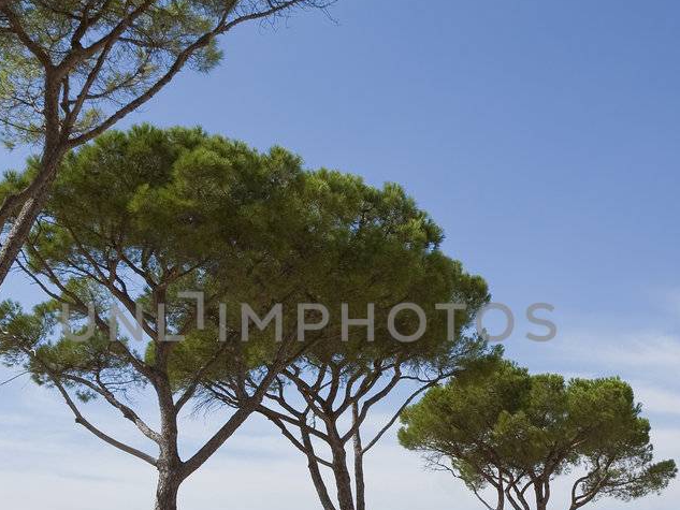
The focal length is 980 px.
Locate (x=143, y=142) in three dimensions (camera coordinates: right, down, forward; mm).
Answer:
(-2382, -1348, 11806)

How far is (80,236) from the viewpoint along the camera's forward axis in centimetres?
1196

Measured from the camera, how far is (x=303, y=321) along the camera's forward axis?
12.4 m

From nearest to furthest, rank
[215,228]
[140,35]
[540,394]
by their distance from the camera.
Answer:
[140,35] → [215,228] → [540,394]

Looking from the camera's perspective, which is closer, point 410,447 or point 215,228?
point 215,228

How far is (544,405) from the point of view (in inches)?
754

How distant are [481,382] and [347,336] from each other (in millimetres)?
3792

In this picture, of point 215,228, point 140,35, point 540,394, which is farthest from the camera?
point 540,394

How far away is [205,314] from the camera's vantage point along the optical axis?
12297 millimetres

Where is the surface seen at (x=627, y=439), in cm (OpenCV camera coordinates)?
(583, 377, 1982)

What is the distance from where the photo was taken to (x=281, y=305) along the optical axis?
1215 cm

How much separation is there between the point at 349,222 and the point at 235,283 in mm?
1812

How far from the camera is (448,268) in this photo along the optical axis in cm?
1433

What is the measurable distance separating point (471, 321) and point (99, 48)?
8.47 m

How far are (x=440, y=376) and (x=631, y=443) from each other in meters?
6.74

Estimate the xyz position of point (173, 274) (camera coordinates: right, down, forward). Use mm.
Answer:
(-2016, 244, 11708)

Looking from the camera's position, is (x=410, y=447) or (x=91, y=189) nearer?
(x=91, y=189)

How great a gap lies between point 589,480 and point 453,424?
10.6ft

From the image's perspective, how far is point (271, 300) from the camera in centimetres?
1201

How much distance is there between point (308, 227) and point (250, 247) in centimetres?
82

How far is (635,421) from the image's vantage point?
19960 mm

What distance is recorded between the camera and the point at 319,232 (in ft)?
39.6

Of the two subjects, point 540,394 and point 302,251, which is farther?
point 540,394
